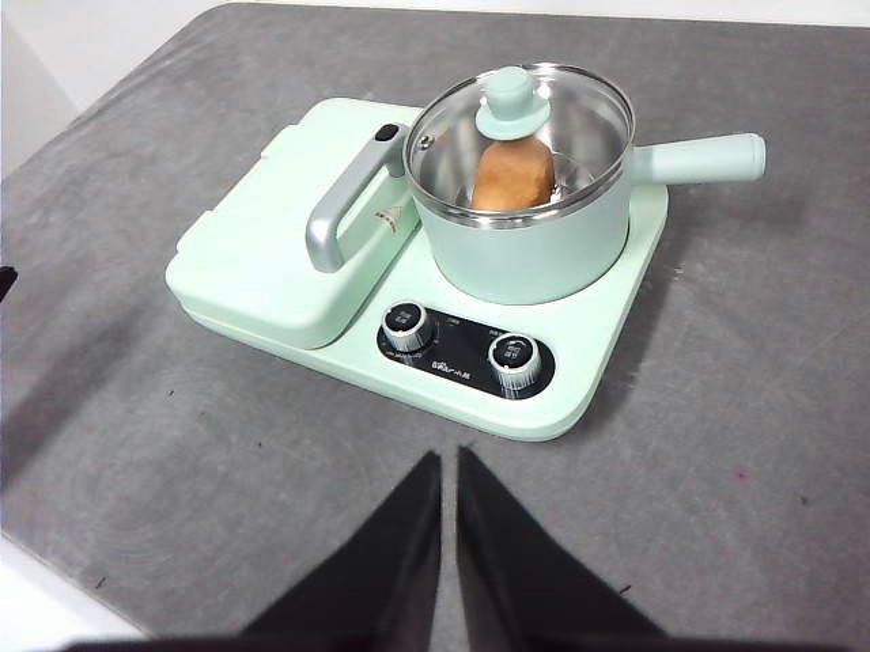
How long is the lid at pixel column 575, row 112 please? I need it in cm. close to 15.1 centimetres
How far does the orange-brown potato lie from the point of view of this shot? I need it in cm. I'd estimate 40.6 centimetres.
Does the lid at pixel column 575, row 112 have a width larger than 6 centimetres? yes
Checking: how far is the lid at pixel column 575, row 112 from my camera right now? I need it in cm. The lid at pixel column 575, row 112 sits about 43.3 centimetres away.
